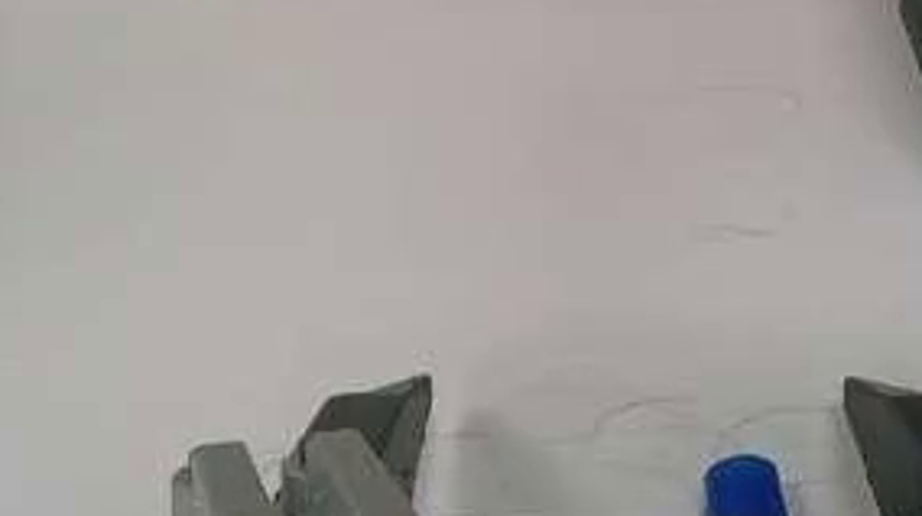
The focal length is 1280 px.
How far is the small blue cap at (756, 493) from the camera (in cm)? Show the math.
True size ≈ 1.3 cm
Endpoints: (706, 493), (787, 493)
Apparent size = 787 − 706 = 81 px
Depth = focal length × true size ÷ apparent size = 1280 × 1.3 ÷ 81 = 20.5 cm
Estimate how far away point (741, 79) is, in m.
0.306
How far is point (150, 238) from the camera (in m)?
0.279
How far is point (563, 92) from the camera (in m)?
0.307
